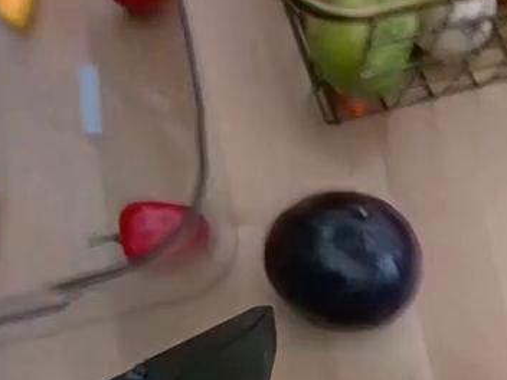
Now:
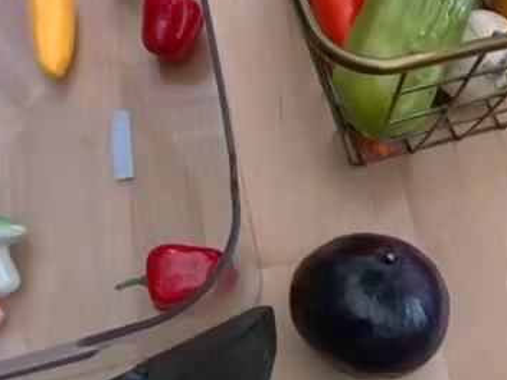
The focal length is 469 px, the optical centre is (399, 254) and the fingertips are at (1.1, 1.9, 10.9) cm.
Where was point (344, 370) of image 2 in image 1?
[317, 322]
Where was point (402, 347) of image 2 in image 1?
[374, 300]
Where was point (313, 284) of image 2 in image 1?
[286, 240]
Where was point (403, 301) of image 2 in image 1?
[375, 255]
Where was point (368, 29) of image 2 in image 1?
out of view
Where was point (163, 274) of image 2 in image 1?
[136, 231]
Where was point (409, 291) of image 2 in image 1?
[381, 246]
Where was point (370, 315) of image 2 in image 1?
[343, 270]
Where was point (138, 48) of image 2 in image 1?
out of view
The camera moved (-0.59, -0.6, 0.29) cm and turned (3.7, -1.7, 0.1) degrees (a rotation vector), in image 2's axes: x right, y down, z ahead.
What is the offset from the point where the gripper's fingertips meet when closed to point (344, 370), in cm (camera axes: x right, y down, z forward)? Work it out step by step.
In image 1: (317, 322)
Lens distortion: small
With the camera's turn undone = (317, 322) rotated by (-3.7, 1.7, -0.1) degrees = (331, 353)
Disparity in y = 353 - 370 = -17 px
Pixels from centre = 353 - 254 = 99 px
Depth = (focal length * move down - pixels from centre * move ahead) / disparity = (469 * (-0.6) - 99 * 0.29) / (-17) = (-281.4 - 28.71) / (-17) = -310.11 / (-17) = 18.2 cm
Right of the camera = (x - centre x) * depth / focal length = (344 - 399) * 18.2 / 469 = -2.1 cm
Down from the camera = (y - centre y) * depth / focal length = (370 - 254) * 18.2 / 469 = 4.5 cm
From the fingertips = (right, down, depth) - fingertips = (-2.1, 4.5, 18.2) - (1.1, 1.9, 10.9) = (-3.2, 2.6, 7.3) cm
If I closed now, would that point be between the fingertips? no
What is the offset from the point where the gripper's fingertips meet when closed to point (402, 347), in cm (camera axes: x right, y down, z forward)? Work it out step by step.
In image 1: (374, 300)
Lens distortion: small
With the camera's turn undone = (374, 300) rotated by (-3.7, 1.7, -0.1) degrees = (388, 331)
Disparity in y = 331 - 347 = -16 px
Pixels from centre = 331 - 254 = 77 px
Depth = (focal length * move down - pixels from centre * move ahead) / disparity = (469 * (-0.6) - 77 * 0.29) / (-16) = (-281.4 - 22.33) / (-16) = -303.73 / (-16) = 19.0 cm
Right of the camera = (x - centre x) * depth / focal length = (402 - 399) * 19.0 / 469 = 0.1 cm
Down from the camera = (y - centre y) * depth / focal length = (347 - 254) * 19.0 / 469 = 3.8 cm
From the fingertips = (right, down, depth) - fingertips = (0.1, 3.8, 19.0) - (1.1, 1.9, 10.9) = (-1.0, 1.9, 8.1) cm
If I closed now, would that point be between the fingertips? no
